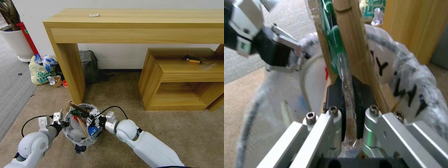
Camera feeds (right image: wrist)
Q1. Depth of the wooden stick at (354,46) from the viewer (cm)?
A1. 12.7 centimeters.

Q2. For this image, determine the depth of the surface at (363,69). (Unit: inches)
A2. 5.4 inches.

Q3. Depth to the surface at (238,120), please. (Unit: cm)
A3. 52.0 centimeters.

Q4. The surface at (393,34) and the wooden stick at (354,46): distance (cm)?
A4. 27.9 centimeters.

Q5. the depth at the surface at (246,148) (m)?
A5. 0.131 meters.

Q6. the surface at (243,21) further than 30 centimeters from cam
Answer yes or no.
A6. No.

